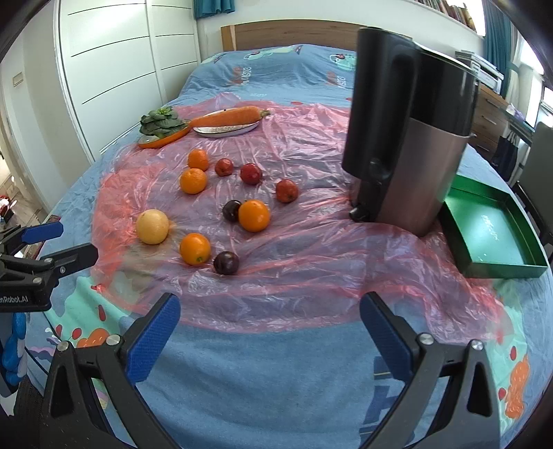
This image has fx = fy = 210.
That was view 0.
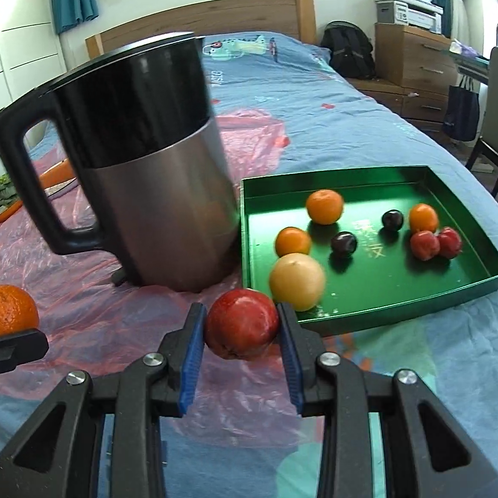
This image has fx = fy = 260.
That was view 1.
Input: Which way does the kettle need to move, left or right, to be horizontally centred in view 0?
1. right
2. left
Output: 2
